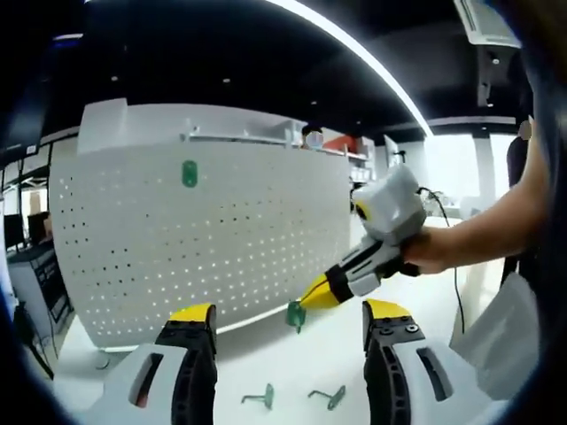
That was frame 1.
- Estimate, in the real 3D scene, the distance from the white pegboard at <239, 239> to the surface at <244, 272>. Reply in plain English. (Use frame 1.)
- 67 mm
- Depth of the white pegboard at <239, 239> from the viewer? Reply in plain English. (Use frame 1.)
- I'd say 341 mm.
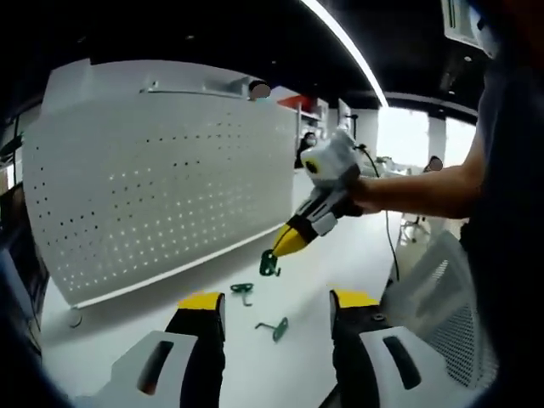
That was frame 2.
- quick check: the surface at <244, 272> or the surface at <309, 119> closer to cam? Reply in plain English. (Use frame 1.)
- The surface at <244, 272>, it seems.
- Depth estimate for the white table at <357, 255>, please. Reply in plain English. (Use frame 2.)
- The camera is 431 mm from the white table at <357, 255>.
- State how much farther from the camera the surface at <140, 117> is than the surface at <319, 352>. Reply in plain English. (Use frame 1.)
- Depth difference is 1564 mm.
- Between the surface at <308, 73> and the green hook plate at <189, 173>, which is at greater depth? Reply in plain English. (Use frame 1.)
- Looks like the surface at <308, 73>.
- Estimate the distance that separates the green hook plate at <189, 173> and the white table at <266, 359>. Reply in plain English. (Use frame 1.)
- Best guess: 340 mm.
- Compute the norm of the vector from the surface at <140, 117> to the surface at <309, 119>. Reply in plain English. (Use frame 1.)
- Best guess: 3105 mm.
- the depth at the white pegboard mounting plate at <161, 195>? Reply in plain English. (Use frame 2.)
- About 294 mm from the camera.
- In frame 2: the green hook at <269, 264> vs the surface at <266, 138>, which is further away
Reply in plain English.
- The surface at <266, 138> is deeper.
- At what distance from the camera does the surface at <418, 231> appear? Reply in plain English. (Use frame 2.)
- Around 2051 mm.
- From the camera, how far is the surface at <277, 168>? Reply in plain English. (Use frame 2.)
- About 515 mm.
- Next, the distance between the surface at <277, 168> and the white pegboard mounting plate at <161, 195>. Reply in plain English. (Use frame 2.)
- Close to 326 mm.
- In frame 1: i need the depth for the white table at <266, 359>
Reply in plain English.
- Roughly 255 mm from the viewpoint.
